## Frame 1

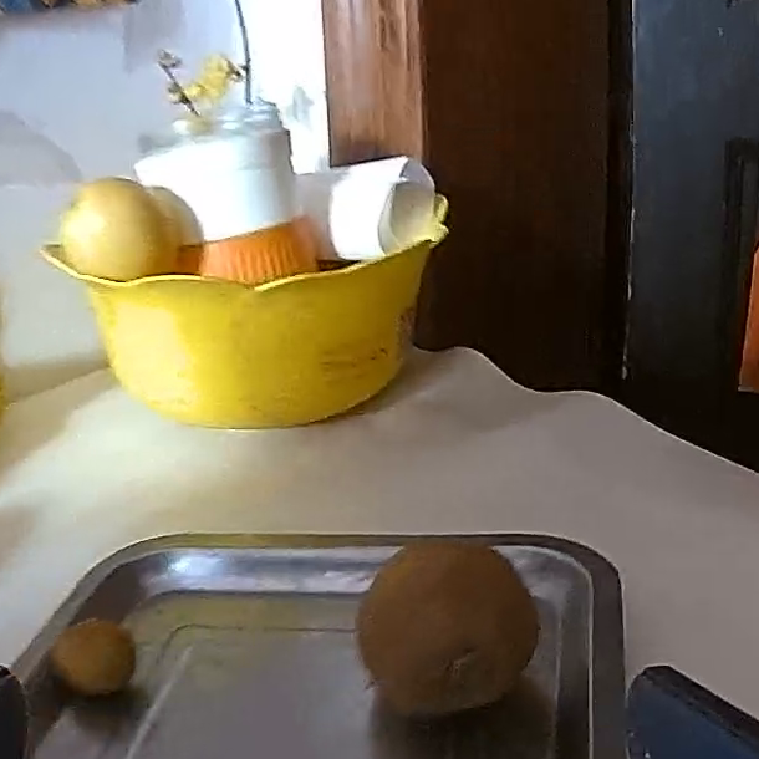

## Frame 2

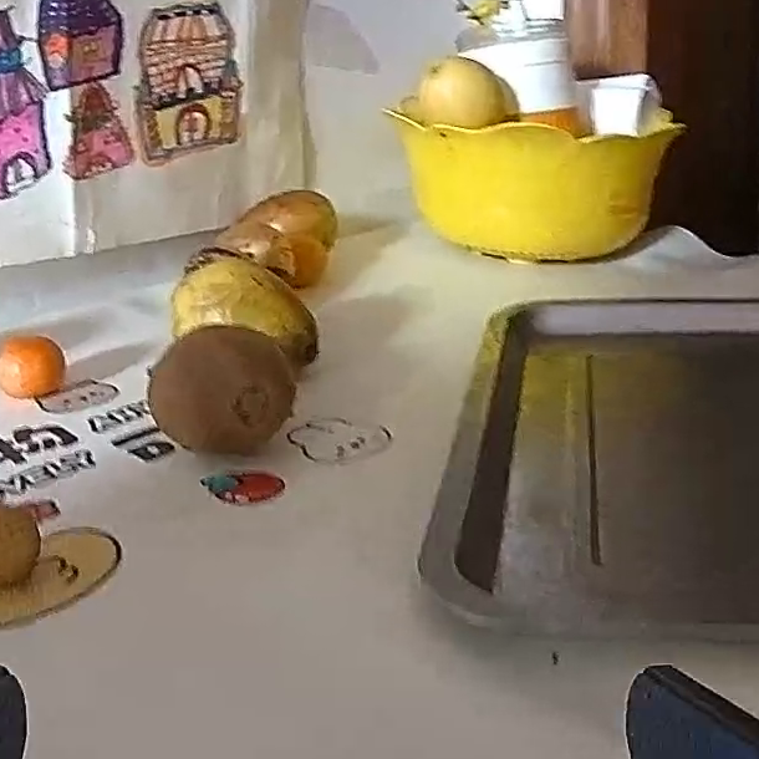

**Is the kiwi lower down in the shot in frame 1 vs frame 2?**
yes

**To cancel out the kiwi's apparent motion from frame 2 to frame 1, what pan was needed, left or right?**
right

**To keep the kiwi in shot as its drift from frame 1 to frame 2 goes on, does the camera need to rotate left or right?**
left

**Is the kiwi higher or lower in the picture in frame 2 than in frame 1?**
higher

